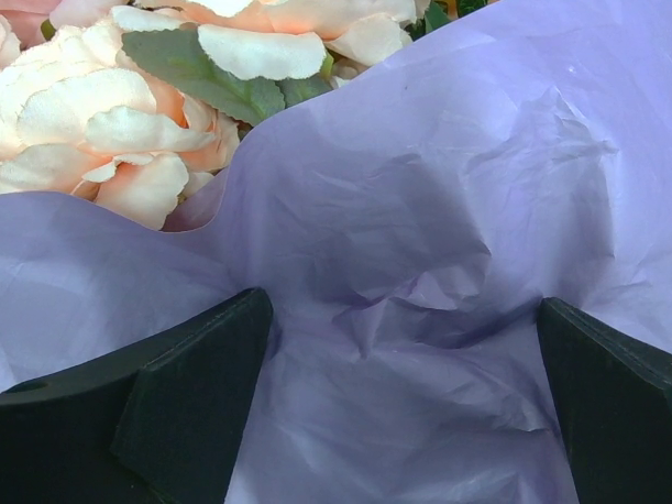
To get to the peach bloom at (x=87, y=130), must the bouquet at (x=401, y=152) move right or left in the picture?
left
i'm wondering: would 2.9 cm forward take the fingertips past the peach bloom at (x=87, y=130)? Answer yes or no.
Yes
